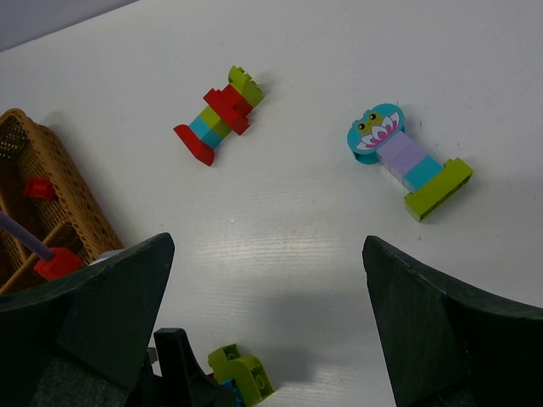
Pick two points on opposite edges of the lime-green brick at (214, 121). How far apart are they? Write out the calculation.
True size ≈ 4.2 cm
Opposite edges: (204, 110), (227, 135)
Size in the image = sqrt((227 - 204)^2 + (135 - 110)^2) = 34 px
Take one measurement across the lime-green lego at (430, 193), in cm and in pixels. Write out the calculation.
True size ≈ 6.6 cm
Opposite edges: (409, 212), (466, 164)
Size in the image = sqrt((466 - 409)^2 + (212 - 164)^2) = 75 px
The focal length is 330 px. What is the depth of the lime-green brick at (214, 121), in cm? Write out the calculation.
Distance from the camera = focal length * true size / size in the image = 330 * 4.2 / 34 = 40.8 cm
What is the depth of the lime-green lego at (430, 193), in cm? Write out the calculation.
Distance from the camera = focal length * true size / size in the image = 330 * 6.6 / 75 = 29.0 cm
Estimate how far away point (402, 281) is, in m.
0.102
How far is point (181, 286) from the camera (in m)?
0.413
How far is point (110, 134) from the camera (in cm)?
52.9
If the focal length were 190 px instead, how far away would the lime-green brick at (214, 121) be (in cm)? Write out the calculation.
Distance from the camera = focal length * true size / size in the image = 190 * 4.2 / 34 = 23.5 cm
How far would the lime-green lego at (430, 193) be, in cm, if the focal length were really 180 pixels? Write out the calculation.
Distance from the camera = focal length * true size / size in the image = 180 * 6.6 / 75 = 15.8 cm
